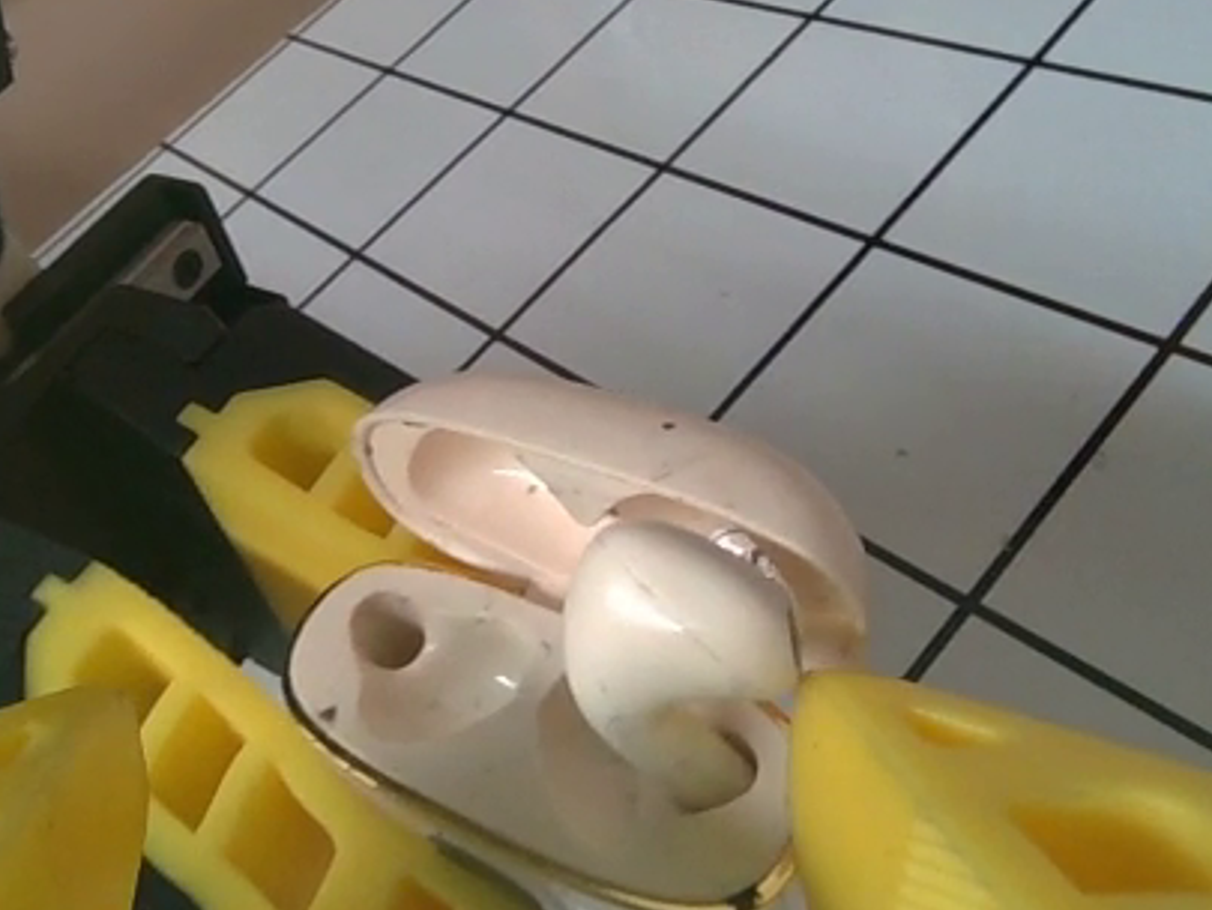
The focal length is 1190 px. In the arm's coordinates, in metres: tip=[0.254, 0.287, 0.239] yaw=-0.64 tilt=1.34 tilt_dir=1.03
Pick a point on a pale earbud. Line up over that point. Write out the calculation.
Pale earbud: pixel (677, 621)
Going straight down, the gripper lands at: (522, 817)
Offset right in the image ≈ 0.019 m
Offset up in the image ≈ 0.007 m
Image right, in the arm's axes = (cos(yaw), sin(yaw)) = (cos(-0.64), sin(-0.64)) = (0.802, -0.597)
Image up, in the arm's axes = (-sin(yaw), cos(yaw)) = (0.597, 0.802)
Move = offset right × image right + offset up × image up = 0.019 × (0.802, -0.597) + 0.007 × (0.597, 0.802) = (0.019, -0.006) m
Target = tip + move = (0.254, 0.287) + (0.019, -0.006) = (0.273, 0.281) m
Length of the move = √(0.019² + (-0.006)²) = 0.01992 m
Lined up already (within 0.02 m)? 0.01992 < 0.02, so yes
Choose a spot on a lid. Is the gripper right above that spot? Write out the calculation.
Lid: pixel (498, 465)
Going straight down, the gripper lands at: (522, 817)
Offset right in the image ≈ 0.003 m
Offset up in the image ≈ 0.032 m
Image right, in the arm's axes = (cos(yaw), sin(yaw)) = (cos(-0.64), sin(-0.64)) = (0.802, -0.597)
Image up, in the arm's axes = (-sin(yaw), cos(yaw)) = (0.597, 0.802)
Move = offset right × image right + offset up × image up = 0.003 × (0.802, -0.597) + 0.032 × (0.597, 0.802) = (0.022, 0.024) m
Target = tip + move = (0.254, 0.287) + (0.022, 0.024) = (0.276, 0.311) m
Length of the move = √(0.022² + 0.024²) = 0.033 m
Lined up (within 0.02 m)? 0.033 ≥ 0.02, so no
